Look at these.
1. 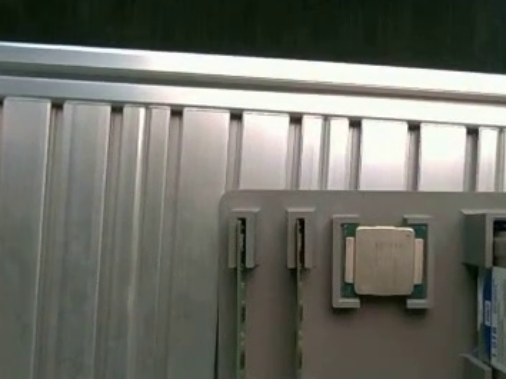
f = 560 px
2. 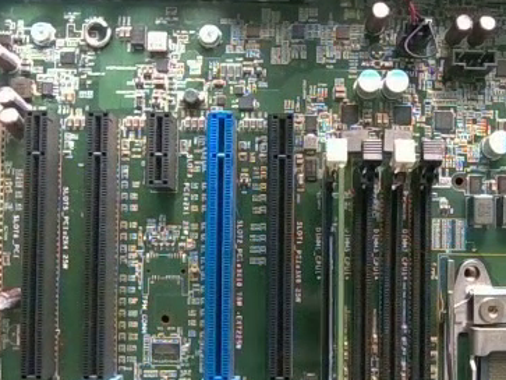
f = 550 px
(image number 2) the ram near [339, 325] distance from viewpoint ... 16 centimeters
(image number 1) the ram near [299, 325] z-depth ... 35 centimeters
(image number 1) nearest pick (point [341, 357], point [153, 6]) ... point [341, 357]
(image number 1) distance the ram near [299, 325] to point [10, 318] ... 19 centimeters
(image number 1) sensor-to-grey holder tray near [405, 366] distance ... 35 centimeters
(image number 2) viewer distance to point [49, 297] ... 19 centimeters
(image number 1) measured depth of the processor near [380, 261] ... 35 centimeters
